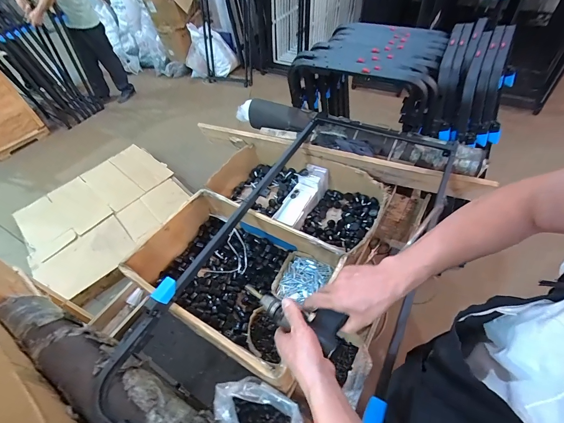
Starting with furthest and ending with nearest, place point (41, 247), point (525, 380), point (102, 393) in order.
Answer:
point (41, 247) > point (102, 393) > point (525, 380)

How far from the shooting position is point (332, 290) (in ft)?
1.577

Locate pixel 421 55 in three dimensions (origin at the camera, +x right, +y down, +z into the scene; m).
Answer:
(0.473, -0.530, 0.972)

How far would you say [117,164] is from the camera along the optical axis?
2.248 metres

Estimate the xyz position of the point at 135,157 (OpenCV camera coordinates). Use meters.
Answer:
(-1.173, -0.434, 2.286)

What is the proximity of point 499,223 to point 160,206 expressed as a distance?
192.3cm

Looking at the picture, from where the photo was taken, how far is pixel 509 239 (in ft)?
1.393

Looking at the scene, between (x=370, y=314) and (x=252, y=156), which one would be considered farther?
(x=252, y=156)

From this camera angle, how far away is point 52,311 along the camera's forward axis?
2.334ft

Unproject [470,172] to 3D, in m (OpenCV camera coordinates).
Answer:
(0.600, -0.122, 0.908)

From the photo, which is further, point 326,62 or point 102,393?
point 326,62

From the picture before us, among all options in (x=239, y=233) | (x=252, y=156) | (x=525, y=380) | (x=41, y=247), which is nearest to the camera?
(x=525, y=380)

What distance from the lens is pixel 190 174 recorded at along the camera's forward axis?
2157mm

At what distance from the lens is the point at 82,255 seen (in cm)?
169.4

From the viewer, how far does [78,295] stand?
1.589 meters

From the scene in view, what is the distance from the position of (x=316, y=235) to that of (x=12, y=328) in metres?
0.819

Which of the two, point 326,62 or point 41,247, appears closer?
point 326,62

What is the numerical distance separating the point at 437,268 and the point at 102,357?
2.236 ft

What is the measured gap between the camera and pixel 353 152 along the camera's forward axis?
976 mm

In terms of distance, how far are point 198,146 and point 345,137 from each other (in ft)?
4.370

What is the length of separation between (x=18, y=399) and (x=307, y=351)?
482 mm

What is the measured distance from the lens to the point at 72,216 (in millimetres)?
1896

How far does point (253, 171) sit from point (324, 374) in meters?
0.892
